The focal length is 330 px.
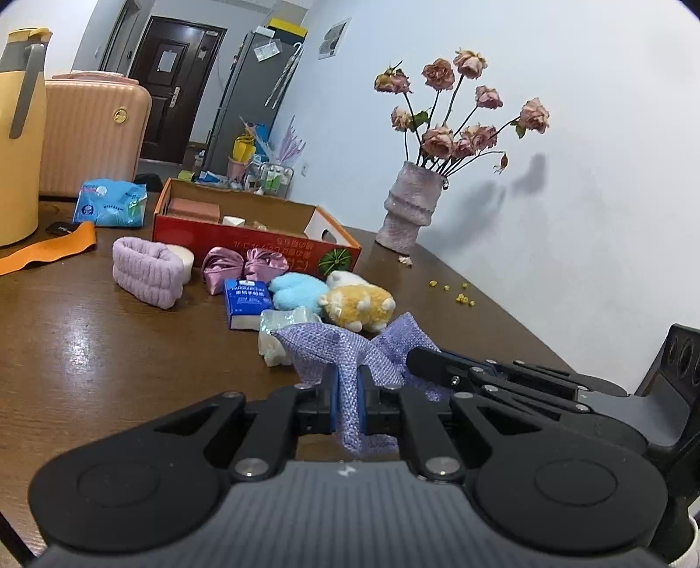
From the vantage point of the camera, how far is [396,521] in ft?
0.145

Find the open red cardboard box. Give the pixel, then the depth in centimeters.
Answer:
[262,231], 44.2 centimeters

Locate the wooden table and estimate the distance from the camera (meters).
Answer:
(110, 350), 0.241 meters

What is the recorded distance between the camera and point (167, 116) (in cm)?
350.8

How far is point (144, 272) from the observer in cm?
30.3

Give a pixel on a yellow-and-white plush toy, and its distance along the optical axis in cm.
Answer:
[357,306], 39.3 cm

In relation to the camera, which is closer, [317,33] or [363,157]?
[363,157]

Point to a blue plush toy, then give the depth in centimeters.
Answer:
(297,290), 41.2 centimeters

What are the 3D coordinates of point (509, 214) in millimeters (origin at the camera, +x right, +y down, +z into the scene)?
(435, -211, 797)

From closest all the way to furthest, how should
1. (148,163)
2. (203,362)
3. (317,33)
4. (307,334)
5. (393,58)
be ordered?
1. (307,334)
2. (203,362)
3. (393,58)
4. (317,33)
5. (148,163)

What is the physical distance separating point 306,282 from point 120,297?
0.791ft

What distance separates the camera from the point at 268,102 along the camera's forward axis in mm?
2644

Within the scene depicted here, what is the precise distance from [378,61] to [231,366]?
5.620 feet

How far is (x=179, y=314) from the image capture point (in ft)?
1.079

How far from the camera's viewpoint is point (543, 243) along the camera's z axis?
70.8 cm

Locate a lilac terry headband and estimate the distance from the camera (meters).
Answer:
(147, 271), 0.302 meters

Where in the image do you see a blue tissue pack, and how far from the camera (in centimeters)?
(247,303), 35.6 centimeters

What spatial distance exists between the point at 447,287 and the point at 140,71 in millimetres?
4776

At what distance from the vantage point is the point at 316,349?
16.0cm

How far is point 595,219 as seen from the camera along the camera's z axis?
1.914 ft

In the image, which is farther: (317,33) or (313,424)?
(317,33)

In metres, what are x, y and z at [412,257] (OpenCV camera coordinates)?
(0.173, -0.095, 0.884)

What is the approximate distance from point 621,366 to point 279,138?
9.051ft
